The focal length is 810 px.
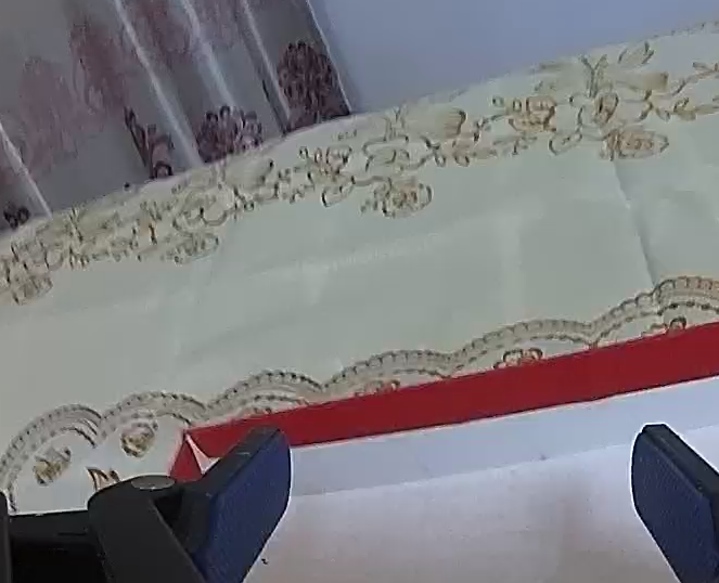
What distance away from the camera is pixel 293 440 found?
25.3 cm

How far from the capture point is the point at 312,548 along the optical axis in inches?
9.50

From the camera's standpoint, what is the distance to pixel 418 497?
24.2 centimetres

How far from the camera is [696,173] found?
1.092 feet

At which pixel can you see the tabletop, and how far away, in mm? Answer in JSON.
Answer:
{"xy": [362, 263], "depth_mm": 368}

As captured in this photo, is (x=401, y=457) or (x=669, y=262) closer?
(x=401, y=457)

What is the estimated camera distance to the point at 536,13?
1.06 metres

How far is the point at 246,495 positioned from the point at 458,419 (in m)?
0.12

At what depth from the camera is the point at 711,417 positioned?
8.60 inches

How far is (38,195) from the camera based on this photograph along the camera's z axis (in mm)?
900

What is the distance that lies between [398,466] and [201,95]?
3.236 ft

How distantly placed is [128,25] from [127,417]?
0.83m

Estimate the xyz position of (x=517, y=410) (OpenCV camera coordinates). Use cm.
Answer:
(4.6, 3.5, 23.2)

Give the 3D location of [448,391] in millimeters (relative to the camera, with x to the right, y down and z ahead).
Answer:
(26, 29, 235)

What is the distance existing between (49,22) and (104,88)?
0.407ft

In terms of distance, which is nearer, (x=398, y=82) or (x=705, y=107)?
(x=705, y=107)

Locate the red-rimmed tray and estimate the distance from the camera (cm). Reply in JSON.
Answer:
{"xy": [688, 361], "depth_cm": 21.5}

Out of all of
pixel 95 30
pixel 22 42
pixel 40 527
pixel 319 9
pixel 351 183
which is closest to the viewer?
pixel 40 527

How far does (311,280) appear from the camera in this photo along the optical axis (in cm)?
37.1
